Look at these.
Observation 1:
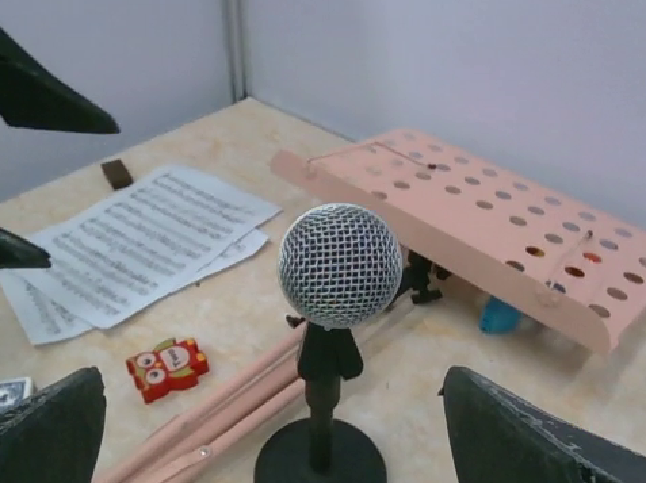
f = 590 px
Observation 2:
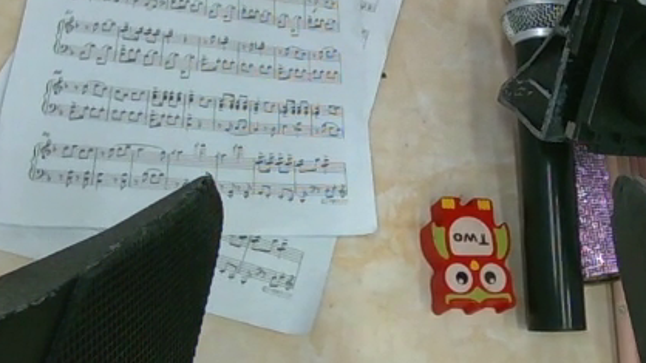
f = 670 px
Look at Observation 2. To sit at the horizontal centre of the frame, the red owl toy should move left.
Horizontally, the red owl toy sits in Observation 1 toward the left.
